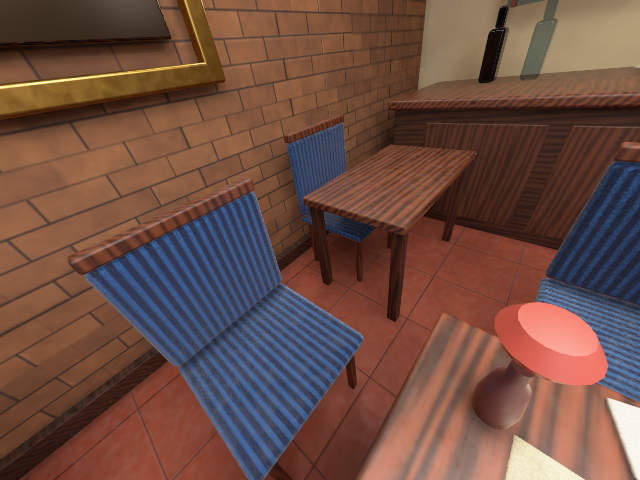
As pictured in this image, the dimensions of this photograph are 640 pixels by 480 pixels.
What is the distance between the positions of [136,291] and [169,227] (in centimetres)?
22.1

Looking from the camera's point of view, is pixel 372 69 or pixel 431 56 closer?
pixel 372 69

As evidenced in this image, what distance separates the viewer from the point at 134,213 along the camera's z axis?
117.2 cm

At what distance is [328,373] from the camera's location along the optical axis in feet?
2.87

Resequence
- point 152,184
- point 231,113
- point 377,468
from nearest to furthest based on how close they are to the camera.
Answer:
1. point 377,468
2. point 152,184
3. point 231,113

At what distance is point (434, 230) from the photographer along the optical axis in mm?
2207

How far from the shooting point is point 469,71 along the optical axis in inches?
101.64

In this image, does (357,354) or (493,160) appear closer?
(357,354)

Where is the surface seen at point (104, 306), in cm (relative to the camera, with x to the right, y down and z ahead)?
(-109.1, 33.7, 119.9)

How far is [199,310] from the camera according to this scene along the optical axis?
926 millimetres

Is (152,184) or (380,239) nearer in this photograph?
(152,184)

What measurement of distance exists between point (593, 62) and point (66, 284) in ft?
13.16

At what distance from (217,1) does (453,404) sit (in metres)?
1.83

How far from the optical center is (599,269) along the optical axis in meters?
0.92

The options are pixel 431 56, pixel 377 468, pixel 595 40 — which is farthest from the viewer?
pixel 431 56

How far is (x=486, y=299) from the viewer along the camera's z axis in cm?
155.3

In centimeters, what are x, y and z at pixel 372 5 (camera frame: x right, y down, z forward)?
(43.2, -192.9, 194.9)

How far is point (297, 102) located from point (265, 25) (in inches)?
17.39

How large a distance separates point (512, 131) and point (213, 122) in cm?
193.5

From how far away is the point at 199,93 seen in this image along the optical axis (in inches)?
48.08

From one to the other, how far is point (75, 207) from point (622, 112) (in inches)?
108.68

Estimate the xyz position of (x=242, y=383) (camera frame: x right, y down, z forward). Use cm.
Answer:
(-29.0, 53.6, 88.5)

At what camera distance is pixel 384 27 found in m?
2.15
